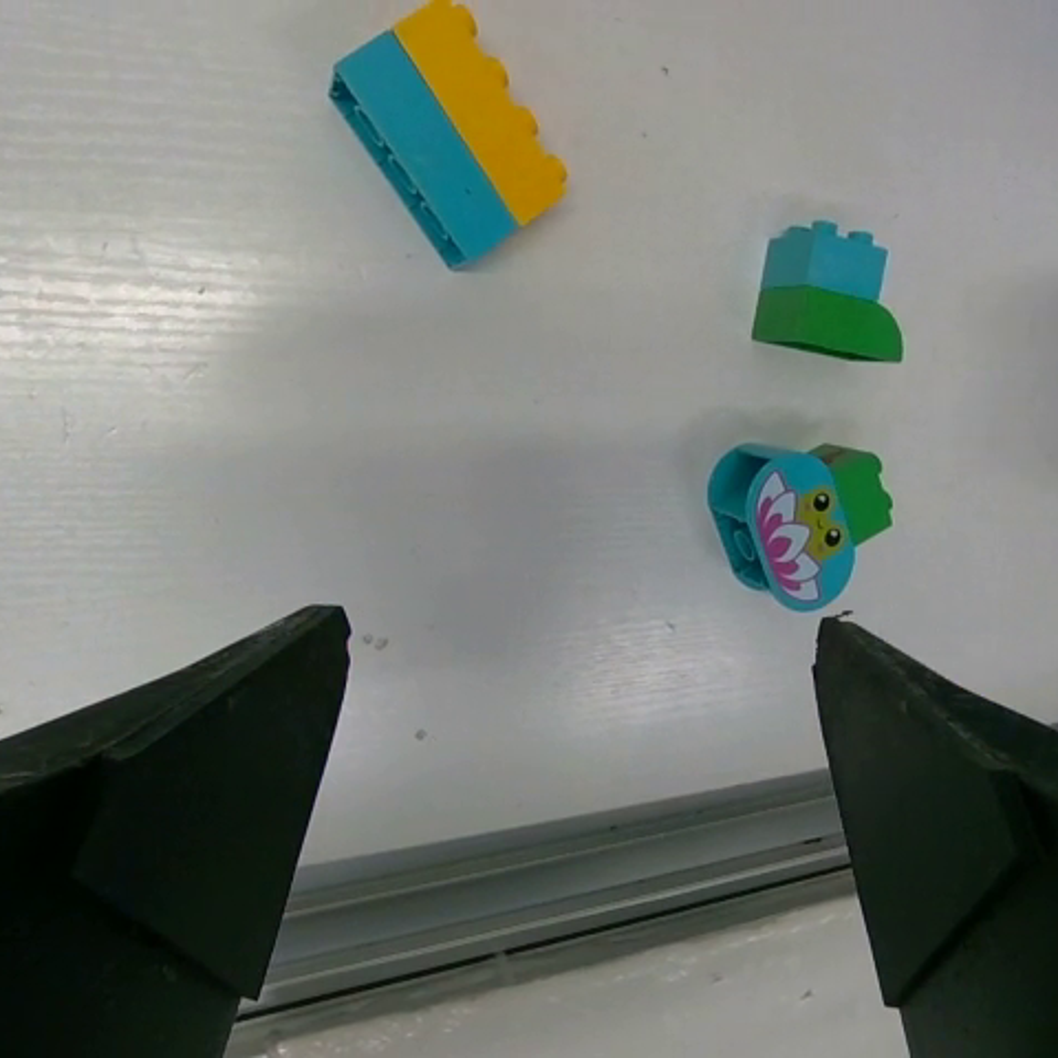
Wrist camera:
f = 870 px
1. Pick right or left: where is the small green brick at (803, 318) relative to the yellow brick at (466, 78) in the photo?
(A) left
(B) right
(B)
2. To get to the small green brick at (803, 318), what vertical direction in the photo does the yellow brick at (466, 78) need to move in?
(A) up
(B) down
(B)
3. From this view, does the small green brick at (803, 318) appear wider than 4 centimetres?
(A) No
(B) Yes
(A)
